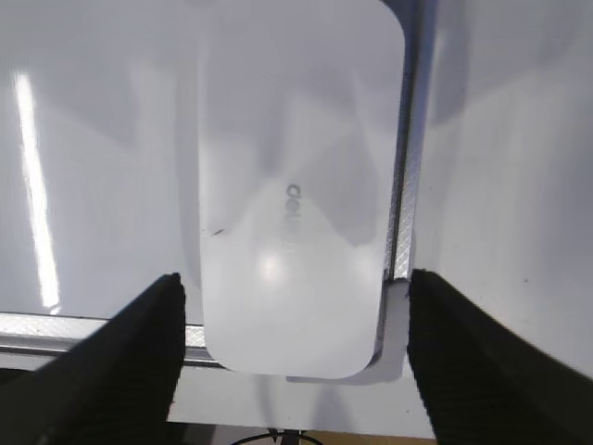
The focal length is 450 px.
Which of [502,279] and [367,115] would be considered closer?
[367,115]

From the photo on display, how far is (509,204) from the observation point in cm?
18.3

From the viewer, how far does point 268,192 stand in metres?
0.143

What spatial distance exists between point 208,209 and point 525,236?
12.8 cm

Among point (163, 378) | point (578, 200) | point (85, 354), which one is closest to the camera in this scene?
point (85, 354)

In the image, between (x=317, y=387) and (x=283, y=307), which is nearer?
(x=283, y=307)

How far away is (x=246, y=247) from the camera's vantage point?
0.490 ft

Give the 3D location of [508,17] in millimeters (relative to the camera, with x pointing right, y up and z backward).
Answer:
(74, 67, -163)

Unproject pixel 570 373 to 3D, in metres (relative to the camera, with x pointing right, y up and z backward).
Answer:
(0.044, -0.027, -0.075)

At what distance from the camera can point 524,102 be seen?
0.171 meters

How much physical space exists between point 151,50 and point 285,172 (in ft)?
0.249

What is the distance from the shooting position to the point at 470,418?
85mm

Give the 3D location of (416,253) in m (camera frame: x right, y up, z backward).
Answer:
(0.050, -0.020, -0.192)

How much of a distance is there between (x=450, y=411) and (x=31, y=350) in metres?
0.183

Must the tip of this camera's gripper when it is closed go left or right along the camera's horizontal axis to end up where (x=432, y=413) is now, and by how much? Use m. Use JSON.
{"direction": "right", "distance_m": 0.032}

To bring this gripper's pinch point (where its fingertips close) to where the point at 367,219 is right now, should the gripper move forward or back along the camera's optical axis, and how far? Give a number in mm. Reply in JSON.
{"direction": "forward", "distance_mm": 23}

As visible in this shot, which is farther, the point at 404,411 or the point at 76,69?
the point at 404,411

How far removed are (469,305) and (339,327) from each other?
0.069 m

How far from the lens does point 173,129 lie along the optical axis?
0.179 metres

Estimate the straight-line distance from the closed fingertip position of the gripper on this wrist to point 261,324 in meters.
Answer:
0.044

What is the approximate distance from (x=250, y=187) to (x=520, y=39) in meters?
0.111

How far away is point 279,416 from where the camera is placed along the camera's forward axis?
0.222m

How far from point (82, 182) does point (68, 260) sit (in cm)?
3.7

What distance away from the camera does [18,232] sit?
0.642 feet

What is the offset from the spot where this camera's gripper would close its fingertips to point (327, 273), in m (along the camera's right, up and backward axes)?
(0.011, 0.003, -0.030)

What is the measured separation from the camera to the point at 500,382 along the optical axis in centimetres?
7.3

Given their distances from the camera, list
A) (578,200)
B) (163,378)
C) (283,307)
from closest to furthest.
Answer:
(163,378), (283,307), (578,200)
